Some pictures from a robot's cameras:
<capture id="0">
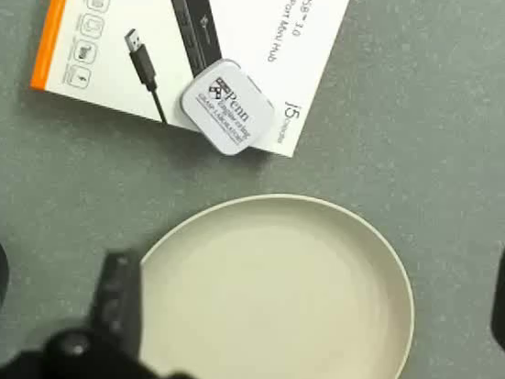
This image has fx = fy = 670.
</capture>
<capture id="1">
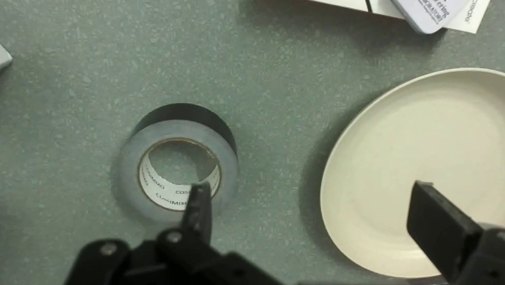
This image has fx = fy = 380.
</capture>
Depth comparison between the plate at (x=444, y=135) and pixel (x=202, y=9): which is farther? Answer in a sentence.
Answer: In this photo, of the plate at (x=444, y=135) and pixel (x=202, y=9), the more distant one is the plate at (x=444, y=135).
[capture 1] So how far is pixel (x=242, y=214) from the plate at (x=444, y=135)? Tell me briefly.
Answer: Straight-line distance, pixel (x=242, y=214) to the plate at (x=444, y=135): 242 millimetres.
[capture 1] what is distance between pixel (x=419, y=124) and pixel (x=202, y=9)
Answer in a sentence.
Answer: Between pixel (x=419, y=124) and pixel (x=202, y=9), the distance is 258 millimetres.
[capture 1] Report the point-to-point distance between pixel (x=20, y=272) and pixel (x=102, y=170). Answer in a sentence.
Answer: The actual distance between pixel (x=20, y=272) and pixel (x=102, y=170) is close to 185 millimetres.
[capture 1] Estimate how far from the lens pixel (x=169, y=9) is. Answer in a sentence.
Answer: From where the picture was taken, pixel (x=169, y=9) is about 345 millimetres away.
